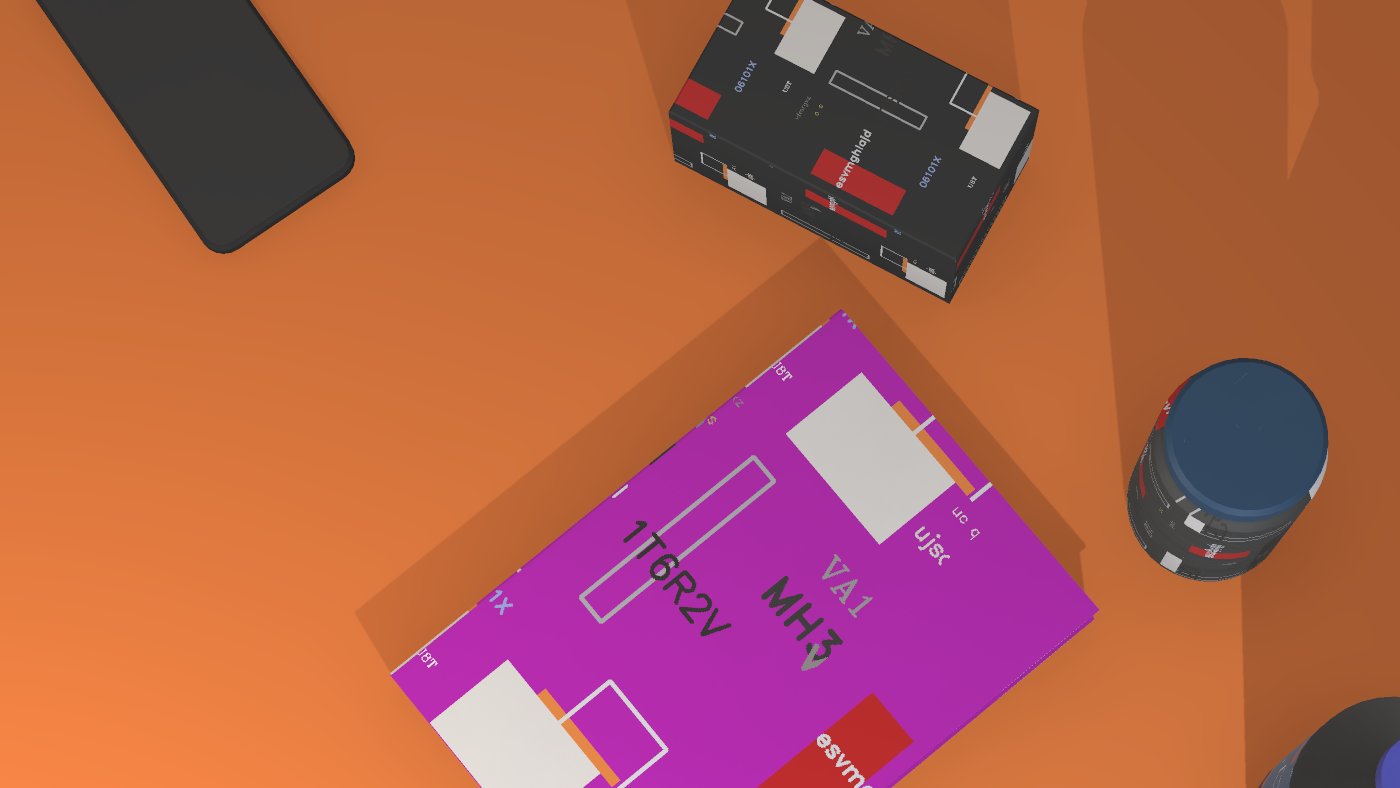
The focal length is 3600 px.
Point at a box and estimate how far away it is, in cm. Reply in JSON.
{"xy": [853, 136], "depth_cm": 138.1}
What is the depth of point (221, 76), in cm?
145.8
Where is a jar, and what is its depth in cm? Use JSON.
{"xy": [1227, 469], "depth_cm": 128.2}
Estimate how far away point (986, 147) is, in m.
1.38
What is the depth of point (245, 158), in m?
1.45
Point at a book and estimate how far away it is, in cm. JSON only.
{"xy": [759, 603], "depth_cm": 139.1}
